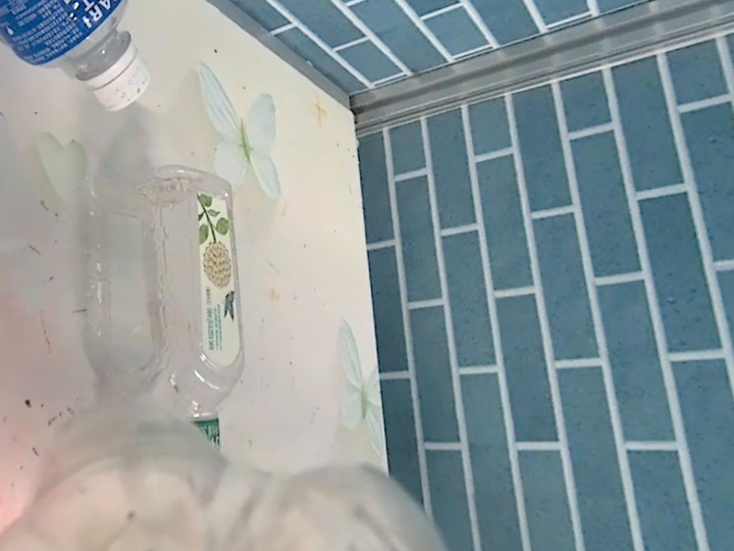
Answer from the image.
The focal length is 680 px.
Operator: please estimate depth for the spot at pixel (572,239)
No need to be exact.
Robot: Somewhere near 686 mm.
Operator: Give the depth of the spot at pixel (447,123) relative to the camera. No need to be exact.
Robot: Close to 743 mm.
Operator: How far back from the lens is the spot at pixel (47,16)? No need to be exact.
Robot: The depth is 260 mm.
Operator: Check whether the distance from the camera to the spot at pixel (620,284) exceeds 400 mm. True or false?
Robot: True.
